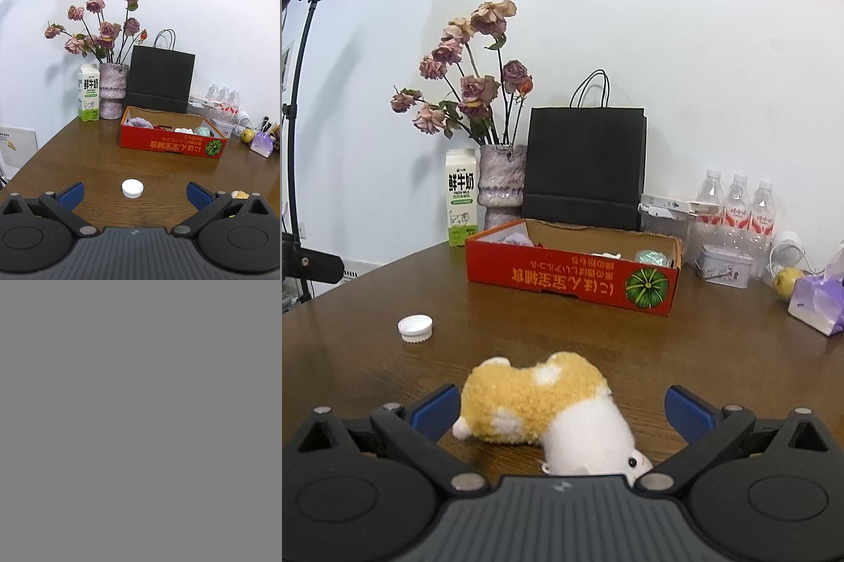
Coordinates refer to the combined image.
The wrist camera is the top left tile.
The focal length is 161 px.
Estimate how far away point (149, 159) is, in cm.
42.0
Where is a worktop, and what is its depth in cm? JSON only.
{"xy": [93, 155], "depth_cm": 40.9}
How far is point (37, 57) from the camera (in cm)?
65.4
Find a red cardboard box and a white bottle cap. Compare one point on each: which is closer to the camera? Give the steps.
Red cardboard box: at (171, 144), depth ~ 44.8 cm
White bottle cap: at (132, 188), depth ~ 29.1 cm
Depths: 29.1 < 44.8
Closer: white bottle cap
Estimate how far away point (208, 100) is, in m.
0.590
